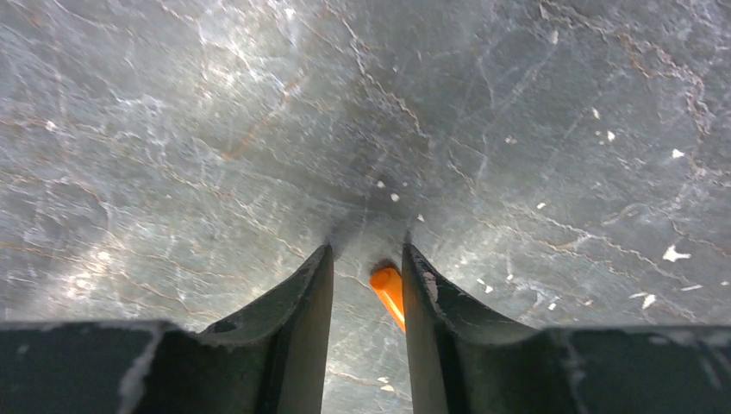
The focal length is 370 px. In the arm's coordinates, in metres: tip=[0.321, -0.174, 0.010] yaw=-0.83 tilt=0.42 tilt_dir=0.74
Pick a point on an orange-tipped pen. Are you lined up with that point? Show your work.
Orange-tipped pen: at (387, 278)
Spot straight below the gripper: (366, 252)
Gap right in the image: about 0.008 m
Gap up in the image: about -0.012 m
Image right, in the arm's axes = (cos(yaw), sin(yaw)) = (cos(-0.83), sin(-0.83)) = (0.675, -0.738)
Image up, in the arm's axes = (-sin(yaw), cos(yaw)) = (0.738, 0.675)
Move = gap right * image right + gap up * image up = 0.008 * (0.675, -0.738) + (-0.012) * (0.738, 0.675) = (-0.003, -0.014) m
Goal = tip + move = (0.321, -0.174) + (-0.003, -0.014) = (0.318, -0.188) m
Distance to move = sqrt((-0.003)^2 + (-0.014)^2) = 0.014 m
Lined up (within 0.02 m)? 0.014 < 0.02, so yes
